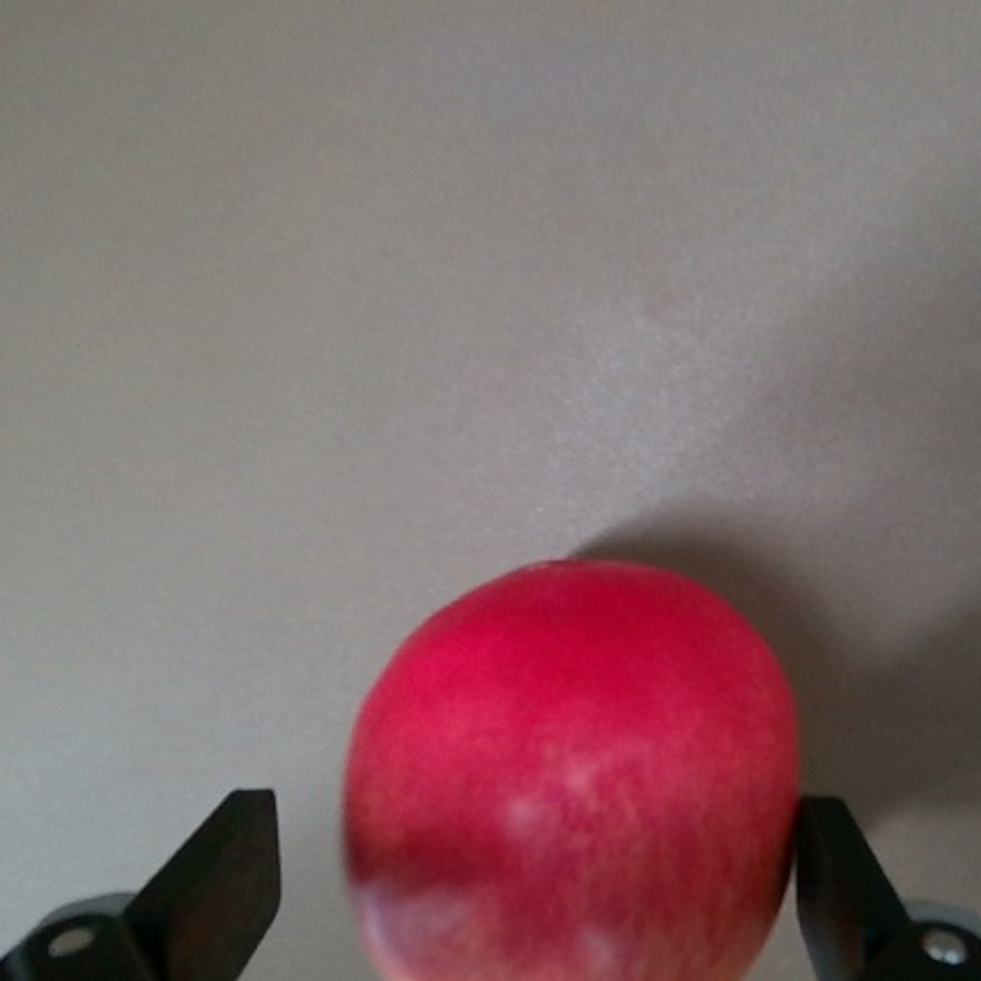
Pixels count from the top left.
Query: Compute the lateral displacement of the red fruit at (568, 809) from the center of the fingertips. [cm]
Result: 0.6 cm to the right.
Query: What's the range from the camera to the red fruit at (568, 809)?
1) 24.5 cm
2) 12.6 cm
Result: 2
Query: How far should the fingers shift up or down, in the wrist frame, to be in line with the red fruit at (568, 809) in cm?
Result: 1.9 cm up.
